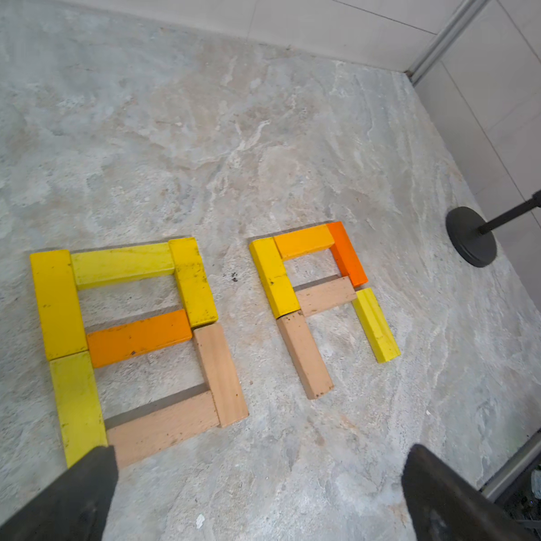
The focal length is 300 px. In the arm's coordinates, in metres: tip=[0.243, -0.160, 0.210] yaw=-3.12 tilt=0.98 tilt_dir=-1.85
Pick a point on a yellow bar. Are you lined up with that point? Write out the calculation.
Yellow bar: pixel (197, 299)
Spot straight below the gripper: (170, 445)
Offset right in the image ≈ 0.012 m
Offset up in the image ≈ 0.121 m
Image right, in the arm's axes = (cos(yaw), sin(yaw)) = (cos(-3.12), sin(-3.12)) = (-1.000, -0.022)
Image up, in the arm's axes = (-sin(yaw), cos(yaw)) = (0.022, -1.000)
Move = offset right · image right + offset up · image up = 0.012 · (-1.000, -0.022) + 0.121 · (0.022, -1.000) = (-0.009, -0.121) m
Goal = tip + move = (0.243, -0.160) + (-0.009, -0.121) = (0.234, -0.281) m
Distance to move = √((-0.009)² + (-0.121)²) = 0.121 m
Lined up (within 0.02 m)? 0.121 ≥ 0.02, so no
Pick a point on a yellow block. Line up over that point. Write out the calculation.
Yellow block: pixel (80, 414)
Spot straight below the gripper: (170, 445)
Offset right in the image ≈ -0.071 m
Offset up in the image ≈ 0.021 m
Image right, in the arm's axes = (cos(yaw), sin(yaw)) = (cos(-3.12), sin(-3.12)) = (-1.000, -0.022)
Image up, in the arm's axes = (-sin(yaw), cos(yaw)) = (0.022, -1.000)
Move = offset right · image right + offset up · image up = -0.071 · (-1.000, -0.022) + 0.021 · (0.022, -1.000) = (0.071, -0.019) m
Goal = tip + move = (0.243, -0.160) + (0.071, -0.019) = (0.314, -0.179) m
Distance to move = √(0.071² + (-0.019)²) = 0.073 m
Lined up already (within 0.02 m)? 0.073 ≥ 0.02, so no
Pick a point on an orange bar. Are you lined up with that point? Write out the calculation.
Orange bar: pixel (119, 342)
Spot straight below the gripper: (170, 445)
Offset right in the image ≈ -0.052 m
Offset up in the image ≈ 0.074 m
Image right, in the arm's axes = (cos(yaw), sin(yaw)) = (cos(-3.12), sin(-3.12)) = (-1.000, -0.022)
Image up, in the arm's axes = (-sin(yaw), cos(yaw)) = (0.022, -1.000)
Move = offset right · image right + offset up · image up = -0.052 · (-1.000, -0.022) + 0.074 · (0.022, -1.000) = (0.054, -0.073) m
Goal = tip + move = (0.243, -0.160) + (0.054, -0.073) = (0.297, -0.233) m
Distance to move = √(0.054² + (-0.073)²) = 0.091 m
Lined up (within 0.02 m)? 0.091 ≥ 0.02, so no
